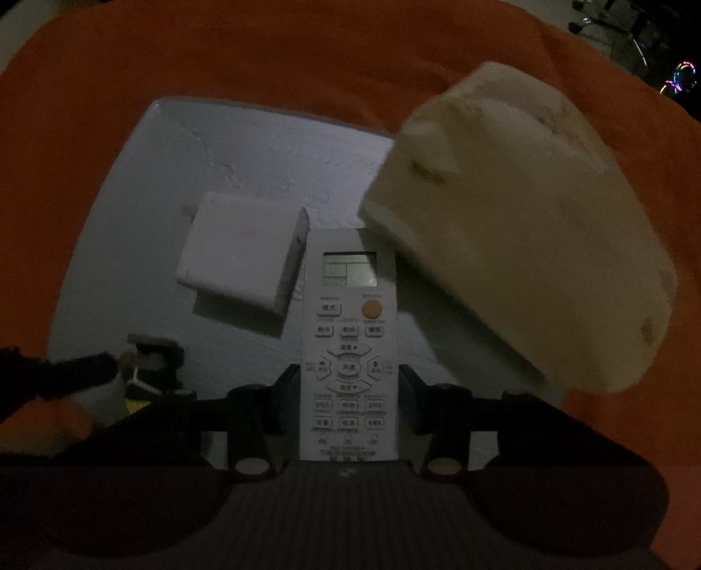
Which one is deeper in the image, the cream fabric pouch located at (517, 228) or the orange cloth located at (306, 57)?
The orange cloth.
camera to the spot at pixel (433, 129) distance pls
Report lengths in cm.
9.3 cm.
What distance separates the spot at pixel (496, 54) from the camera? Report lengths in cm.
22.3 cm.
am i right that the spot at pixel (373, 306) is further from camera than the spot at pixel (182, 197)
No.
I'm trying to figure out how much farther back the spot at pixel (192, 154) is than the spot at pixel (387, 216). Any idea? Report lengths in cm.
5.9 cm.
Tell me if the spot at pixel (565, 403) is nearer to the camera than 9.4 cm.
No.
